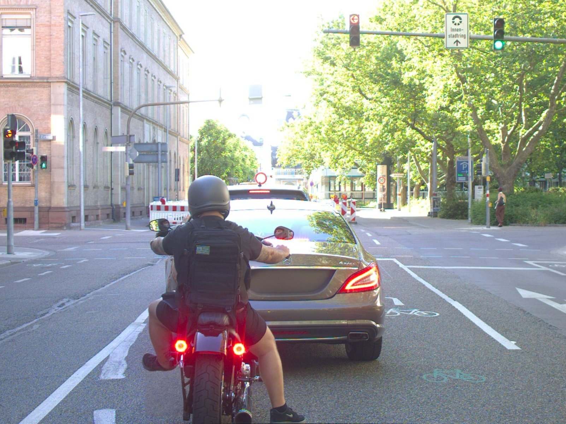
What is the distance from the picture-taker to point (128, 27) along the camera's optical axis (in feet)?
199

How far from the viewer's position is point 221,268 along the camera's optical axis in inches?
278

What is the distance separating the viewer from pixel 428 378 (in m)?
9.94

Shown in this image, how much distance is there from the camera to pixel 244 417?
6929mm

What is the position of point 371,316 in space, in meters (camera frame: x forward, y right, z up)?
(9.63, 0.70, -0.82)

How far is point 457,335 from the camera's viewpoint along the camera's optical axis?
42.4 ft

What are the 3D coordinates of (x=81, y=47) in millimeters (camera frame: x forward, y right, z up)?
(50842, -8432, 6867)

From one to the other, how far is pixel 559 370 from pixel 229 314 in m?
4.35

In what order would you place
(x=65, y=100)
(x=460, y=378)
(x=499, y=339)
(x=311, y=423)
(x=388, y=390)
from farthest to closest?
(x=65, y=100), (x=499, y=339), (x=460, y=378), (x=388, y=390), (x=311, y=423)

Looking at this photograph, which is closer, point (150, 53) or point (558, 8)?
point (558, 8)

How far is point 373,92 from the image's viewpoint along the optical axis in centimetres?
7626

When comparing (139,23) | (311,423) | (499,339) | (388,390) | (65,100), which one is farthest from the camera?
(139,23)

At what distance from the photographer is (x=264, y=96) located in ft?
170

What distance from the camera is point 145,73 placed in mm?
67174

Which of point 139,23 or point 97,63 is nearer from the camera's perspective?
point 97,63

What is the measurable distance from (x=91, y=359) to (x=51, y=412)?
2.80m

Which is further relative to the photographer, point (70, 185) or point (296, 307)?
point (70, 185)

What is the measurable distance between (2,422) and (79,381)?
1.72 metres

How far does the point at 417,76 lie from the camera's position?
6082cm

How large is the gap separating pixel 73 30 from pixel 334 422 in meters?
42.1

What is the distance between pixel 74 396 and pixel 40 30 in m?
41.6

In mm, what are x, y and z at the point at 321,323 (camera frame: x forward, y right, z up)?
(9665, 303, -880)

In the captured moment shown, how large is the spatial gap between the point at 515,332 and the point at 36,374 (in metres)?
5.49
